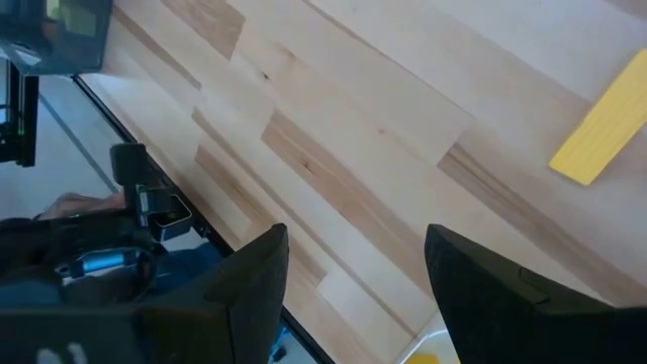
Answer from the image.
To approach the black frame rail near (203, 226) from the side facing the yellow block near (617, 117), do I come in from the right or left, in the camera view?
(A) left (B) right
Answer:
B
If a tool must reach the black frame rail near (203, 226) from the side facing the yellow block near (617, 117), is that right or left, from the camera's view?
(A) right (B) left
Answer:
A
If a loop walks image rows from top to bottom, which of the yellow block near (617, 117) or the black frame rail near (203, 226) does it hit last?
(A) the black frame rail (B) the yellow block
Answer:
A
